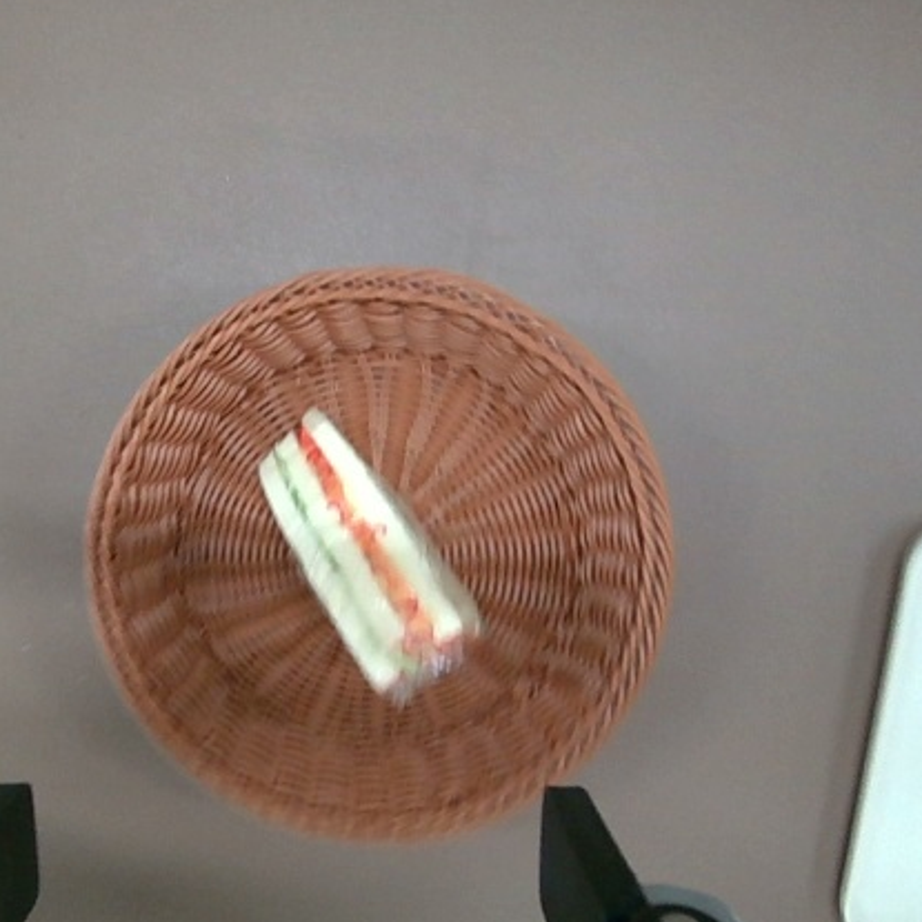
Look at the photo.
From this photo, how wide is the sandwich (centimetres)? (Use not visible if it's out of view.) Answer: 5.4 cm
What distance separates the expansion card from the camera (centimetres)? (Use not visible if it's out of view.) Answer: not visible
